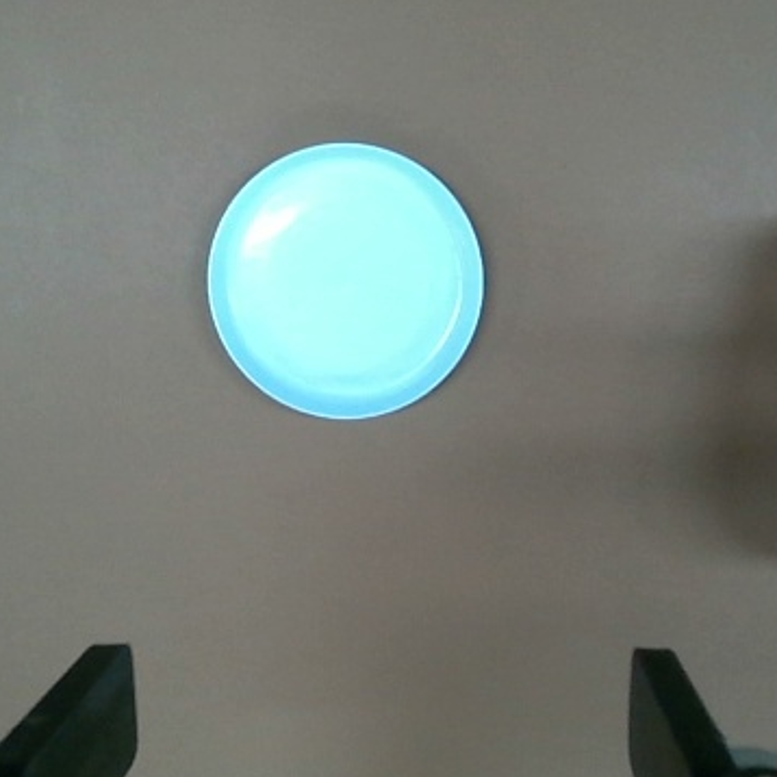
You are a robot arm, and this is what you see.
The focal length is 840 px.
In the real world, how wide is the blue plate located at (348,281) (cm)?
18.7 centimeters
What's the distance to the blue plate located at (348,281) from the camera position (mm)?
583 millimeters
